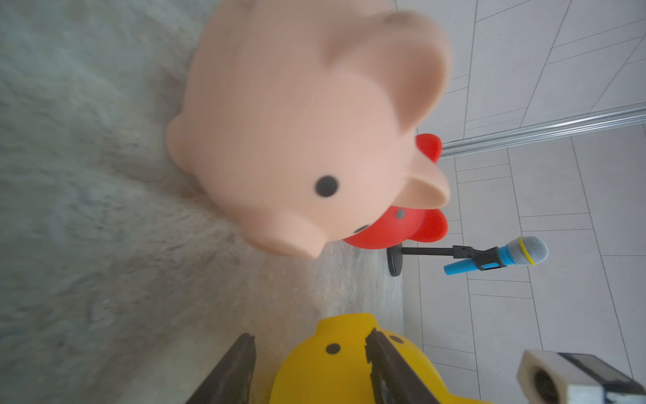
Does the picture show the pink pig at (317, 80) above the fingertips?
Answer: yes
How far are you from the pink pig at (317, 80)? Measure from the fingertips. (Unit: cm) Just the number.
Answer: 9.1
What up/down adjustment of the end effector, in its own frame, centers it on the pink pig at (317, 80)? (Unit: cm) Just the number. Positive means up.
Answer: 9.0
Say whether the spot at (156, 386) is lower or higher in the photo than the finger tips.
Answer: lower
